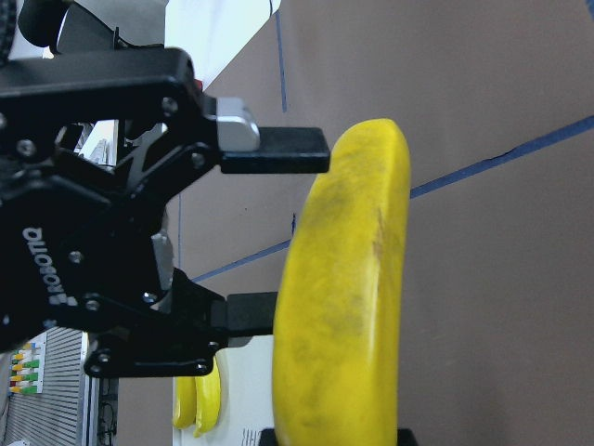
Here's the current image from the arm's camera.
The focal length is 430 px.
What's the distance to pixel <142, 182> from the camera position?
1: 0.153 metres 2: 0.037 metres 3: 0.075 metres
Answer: 1
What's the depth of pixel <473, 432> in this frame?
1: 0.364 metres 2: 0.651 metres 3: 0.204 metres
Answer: 1
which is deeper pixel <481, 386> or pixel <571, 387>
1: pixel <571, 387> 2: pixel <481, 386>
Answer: 2
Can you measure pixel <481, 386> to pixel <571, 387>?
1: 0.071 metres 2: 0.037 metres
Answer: 1
